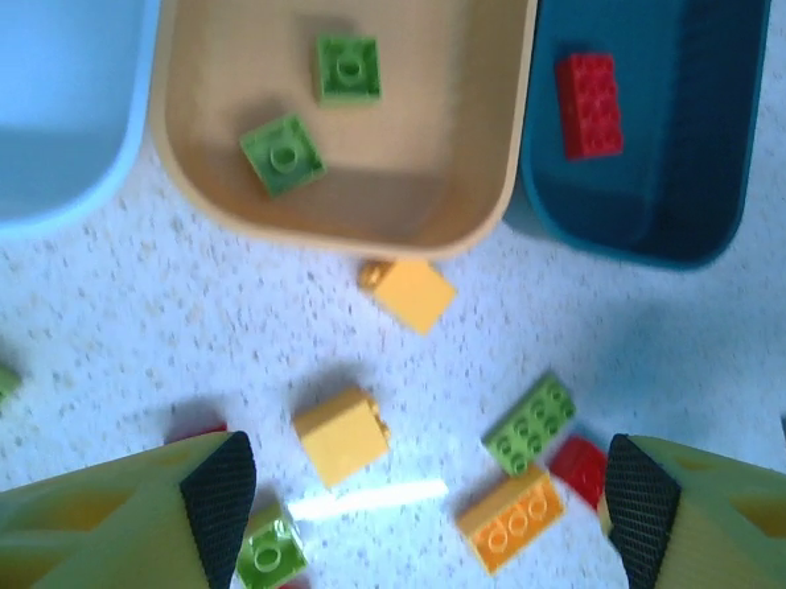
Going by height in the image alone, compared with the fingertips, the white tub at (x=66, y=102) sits higher.
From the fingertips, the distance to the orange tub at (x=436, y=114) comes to 249 millimetres.
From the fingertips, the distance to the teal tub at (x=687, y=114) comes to 353 millimetres.
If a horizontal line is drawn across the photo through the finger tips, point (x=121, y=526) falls below it.
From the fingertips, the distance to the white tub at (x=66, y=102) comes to 249 millimetres.
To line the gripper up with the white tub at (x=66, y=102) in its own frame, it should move 171 millimetres to the left and 35 millimetres up.
